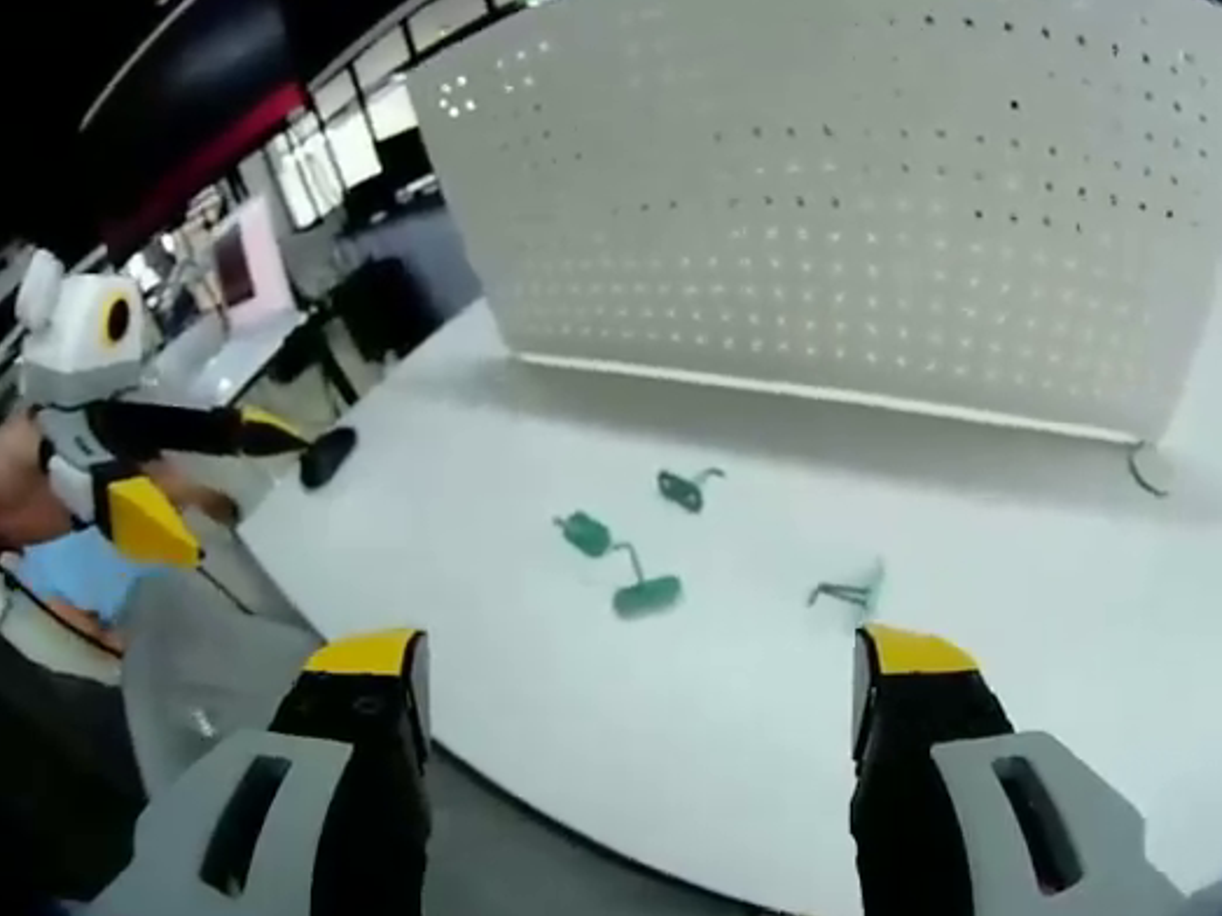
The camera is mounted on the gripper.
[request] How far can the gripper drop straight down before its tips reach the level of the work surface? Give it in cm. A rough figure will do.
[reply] 16 cm
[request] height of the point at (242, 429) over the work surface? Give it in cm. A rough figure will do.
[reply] 19 cm
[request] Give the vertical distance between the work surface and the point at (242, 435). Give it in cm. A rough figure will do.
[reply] 19 cm
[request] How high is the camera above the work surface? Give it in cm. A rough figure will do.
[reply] 28 cm
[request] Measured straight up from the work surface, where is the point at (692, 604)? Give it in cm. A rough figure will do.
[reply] 0 cm
